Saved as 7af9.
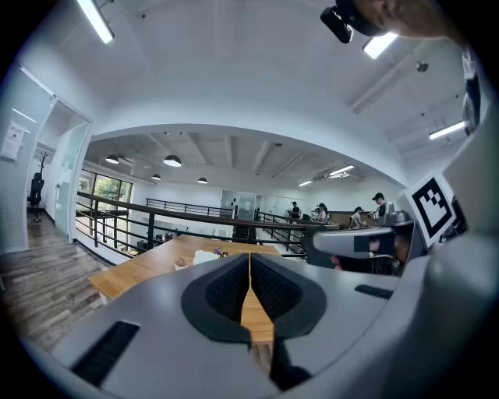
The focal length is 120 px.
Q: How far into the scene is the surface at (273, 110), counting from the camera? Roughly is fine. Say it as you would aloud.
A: one hundred forty-eight centimetres
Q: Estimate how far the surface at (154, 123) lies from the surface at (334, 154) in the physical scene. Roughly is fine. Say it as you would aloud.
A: two hundred eighty-seven centimetres
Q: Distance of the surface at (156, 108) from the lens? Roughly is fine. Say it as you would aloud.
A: one hundred twenty-six centimetres
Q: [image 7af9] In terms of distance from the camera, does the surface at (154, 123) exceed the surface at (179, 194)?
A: no
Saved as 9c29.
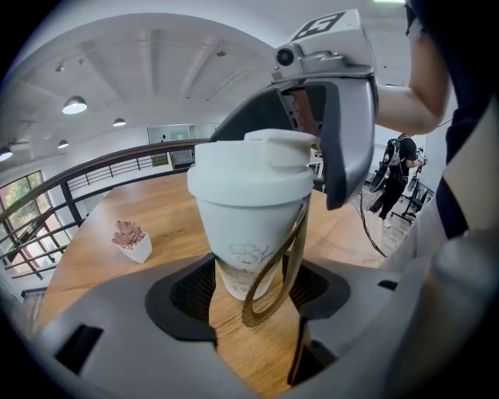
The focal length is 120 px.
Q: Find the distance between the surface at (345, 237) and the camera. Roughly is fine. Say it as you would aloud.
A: twenty-five centimetres
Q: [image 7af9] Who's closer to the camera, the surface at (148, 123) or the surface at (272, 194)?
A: the surface at (148, 123)
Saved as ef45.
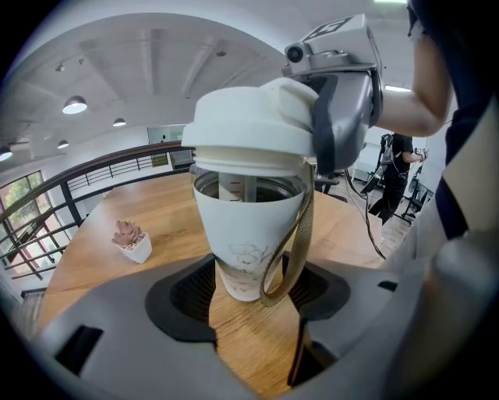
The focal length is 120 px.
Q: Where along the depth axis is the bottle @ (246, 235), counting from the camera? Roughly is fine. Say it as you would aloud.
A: six centimetres
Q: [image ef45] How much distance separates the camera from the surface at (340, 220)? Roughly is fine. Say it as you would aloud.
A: thirty-two centimetres
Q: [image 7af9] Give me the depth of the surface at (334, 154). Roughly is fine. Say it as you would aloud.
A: one hundred sixty-eight centimetres
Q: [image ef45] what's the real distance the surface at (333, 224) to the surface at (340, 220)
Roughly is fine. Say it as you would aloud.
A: five centimetres
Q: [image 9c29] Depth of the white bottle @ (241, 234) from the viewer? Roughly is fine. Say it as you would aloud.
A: six centimetres
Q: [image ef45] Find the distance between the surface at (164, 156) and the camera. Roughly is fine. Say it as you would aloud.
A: four hundred fifty centimetres
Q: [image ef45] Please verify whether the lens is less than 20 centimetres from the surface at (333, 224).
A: no
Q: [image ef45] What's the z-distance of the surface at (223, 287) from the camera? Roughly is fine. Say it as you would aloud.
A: sixteen centimetres
